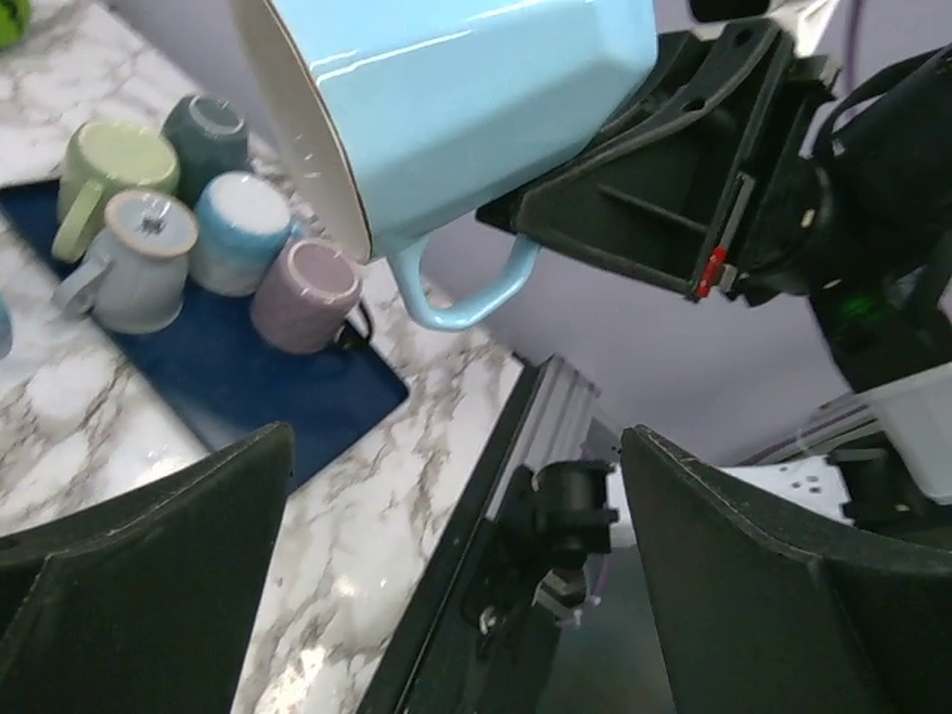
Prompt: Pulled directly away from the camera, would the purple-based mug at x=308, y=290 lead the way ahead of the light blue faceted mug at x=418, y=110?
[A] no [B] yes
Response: [B] yes

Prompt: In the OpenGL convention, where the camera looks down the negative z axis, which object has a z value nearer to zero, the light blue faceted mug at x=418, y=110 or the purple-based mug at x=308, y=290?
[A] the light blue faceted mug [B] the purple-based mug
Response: [A] the light blue faceted mug

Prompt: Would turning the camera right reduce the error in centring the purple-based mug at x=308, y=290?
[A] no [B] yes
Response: [A] no

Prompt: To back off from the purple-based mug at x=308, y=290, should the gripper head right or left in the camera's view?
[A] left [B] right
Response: [B] right

